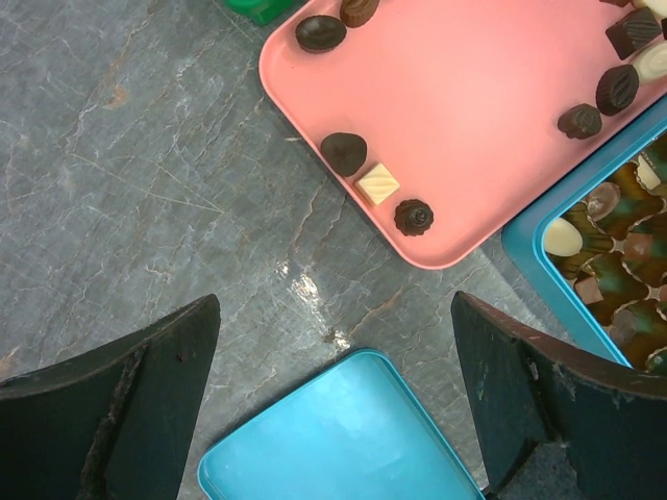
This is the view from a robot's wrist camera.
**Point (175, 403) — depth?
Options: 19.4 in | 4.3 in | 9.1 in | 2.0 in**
4.3 in

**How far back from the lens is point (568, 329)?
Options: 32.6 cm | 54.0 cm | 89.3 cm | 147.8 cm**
32.6 cm

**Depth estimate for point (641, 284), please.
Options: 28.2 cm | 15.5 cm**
28.2 cm

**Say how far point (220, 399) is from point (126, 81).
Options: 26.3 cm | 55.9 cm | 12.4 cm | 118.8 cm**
26.3 cm

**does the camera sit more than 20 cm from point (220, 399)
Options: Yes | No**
Yes

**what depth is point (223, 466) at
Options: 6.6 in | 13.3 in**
13.3 in

